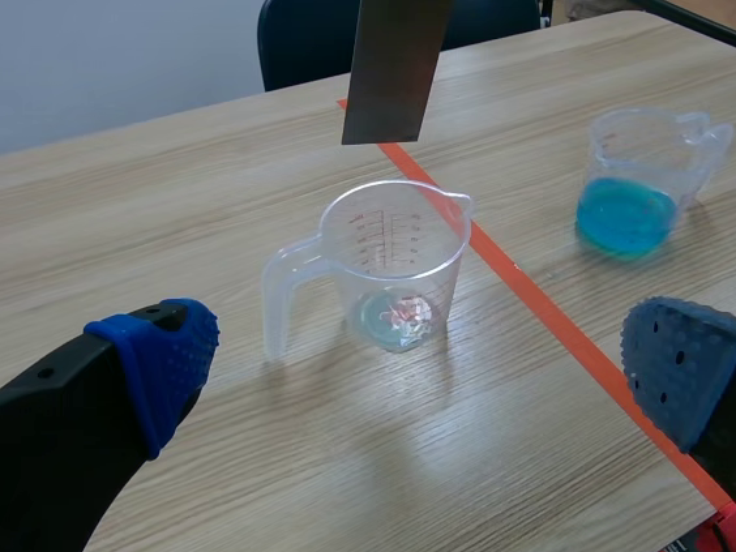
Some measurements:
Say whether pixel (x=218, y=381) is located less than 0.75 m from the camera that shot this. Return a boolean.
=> true
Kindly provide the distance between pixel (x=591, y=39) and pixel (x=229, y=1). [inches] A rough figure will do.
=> Just about 29 in.
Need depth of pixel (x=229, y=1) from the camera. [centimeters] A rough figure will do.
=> Approximately 109 cm.
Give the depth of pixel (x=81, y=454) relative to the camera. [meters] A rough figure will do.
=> Maybe 0.08 m.
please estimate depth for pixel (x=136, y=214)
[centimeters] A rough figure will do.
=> Approximately 48 cm.
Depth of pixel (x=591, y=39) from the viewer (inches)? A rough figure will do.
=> Around 29 in.
